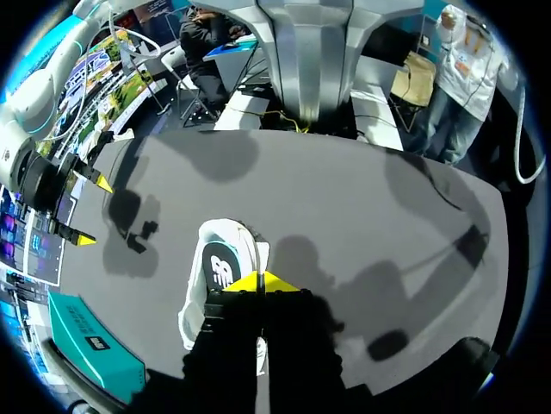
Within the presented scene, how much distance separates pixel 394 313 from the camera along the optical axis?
0.217 meters

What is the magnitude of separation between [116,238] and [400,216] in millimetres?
656

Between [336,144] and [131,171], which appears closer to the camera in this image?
[336,144]

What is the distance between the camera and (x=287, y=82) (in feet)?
1.834

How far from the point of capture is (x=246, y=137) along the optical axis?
1.307ft

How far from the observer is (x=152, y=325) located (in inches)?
10.21

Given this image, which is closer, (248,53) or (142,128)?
(248,53)

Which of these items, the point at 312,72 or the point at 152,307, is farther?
the point at 312,72

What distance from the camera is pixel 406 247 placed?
256 millimetres

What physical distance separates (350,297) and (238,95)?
96.6cm

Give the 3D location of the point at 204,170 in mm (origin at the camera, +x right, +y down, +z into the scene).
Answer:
(-143, -80, 379)

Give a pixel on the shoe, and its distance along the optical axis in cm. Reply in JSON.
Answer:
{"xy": [219, 266], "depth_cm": 22.0}

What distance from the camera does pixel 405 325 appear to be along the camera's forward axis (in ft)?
0.662

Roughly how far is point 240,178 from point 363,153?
26.5 cm

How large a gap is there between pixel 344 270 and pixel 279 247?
4.53 inches

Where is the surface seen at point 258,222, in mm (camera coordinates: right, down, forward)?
(-19, 28, 316)

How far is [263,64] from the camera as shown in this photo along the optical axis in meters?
0.782

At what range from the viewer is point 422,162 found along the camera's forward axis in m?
0.312
